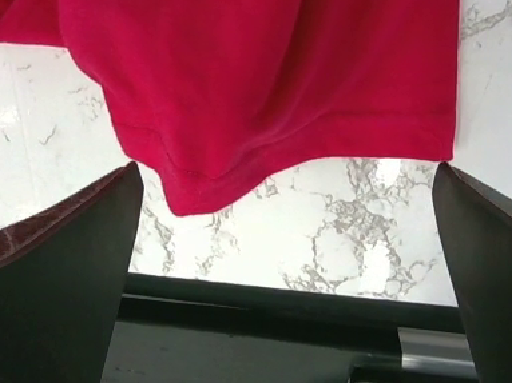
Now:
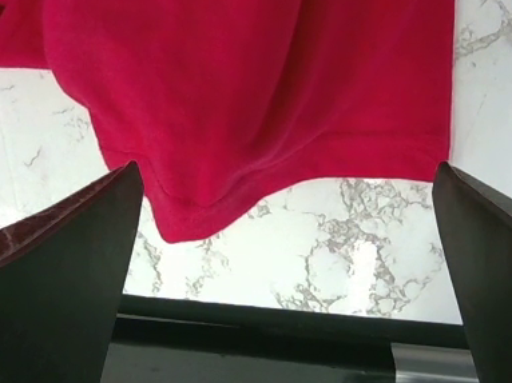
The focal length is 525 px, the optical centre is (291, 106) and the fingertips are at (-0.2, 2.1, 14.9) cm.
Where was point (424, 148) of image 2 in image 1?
[430, 128]
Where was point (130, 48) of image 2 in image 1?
[141, 23]
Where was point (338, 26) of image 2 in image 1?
[344, 3]
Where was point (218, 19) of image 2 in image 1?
out of view
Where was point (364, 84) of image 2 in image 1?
[369, 62]
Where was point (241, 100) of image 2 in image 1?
[248, 74]
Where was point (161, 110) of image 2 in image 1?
[170, 83]
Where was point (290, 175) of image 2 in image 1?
[297, 153]
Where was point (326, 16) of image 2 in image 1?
out of view
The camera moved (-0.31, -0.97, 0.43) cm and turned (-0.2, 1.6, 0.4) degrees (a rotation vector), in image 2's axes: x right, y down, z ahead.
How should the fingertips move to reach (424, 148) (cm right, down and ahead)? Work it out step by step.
Match in image 1: (430, 128)
Lens distortion: small
Corrected for the turn = (430, 128) rotated by (0.2, -1.6, -0.4) degrees = (415, 125)
Shift in y = 125 - 148 = -23 px
Pixels from centre = 125 - 106 = 19 px
Depth = (focal length * move down - pixels from centre * move ahead) / shift = (525 * (-0.97) - 19 * 0.43) / (-23) = (-509.25 - 8.17) / (-23) = -517.42 / (-23) = 22.5 cm
Right of the camera = (x - centre x) * depth / focal length = (424 - 291) * 22.5 / 525 = 5.7 cm
Down from the camera = (y - centre y) * depth / focal length = (148 - 106) * 22.5 / 525 = 1.8 cm
From the fingertips = (right, down, depth) - fingertips = (5.7, 1.8, 22.5) - (-0.2, 2.1, 14.9) = (5.9, -0.3, 7.6) cm
Between the fingers? no
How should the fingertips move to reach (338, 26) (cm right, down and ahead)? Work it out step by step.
Match in image 1: (344, 3)
Lens distortion: small
Corrected for the turn = (344, 3) rotated by (0.2, -1.6, -0.4) degrees = (329, 1)
Shift in y = 1 - 26 = -25 px
Pixels from centre = 1 - 106 = -105 px
Depth = (focal length * move down - pixels from centre * move ahead) / shift = (525 * (-0.97) - (-105) * 0.43) / (-25) = (-509.25 - (-45.15)) / (-25) = -464.1 / (-25) = 18.6 cm
Right of the camera = (x - centre x) * depth / focal length = (338 - 291) * 18.6 / 525 = 1.7 cm
Down from the camera = (y - centre y) * depth / focal length = (26 - 106) * 18.6 / 525 = -2.8 cm
From the fingertips = (right, down, depth) - fingertips = (1.7, -2.8, 18.6) - (-0.2, 2.1, 14.9) = (1.9, -4.9, 3.7) cm
Between the fingers? no
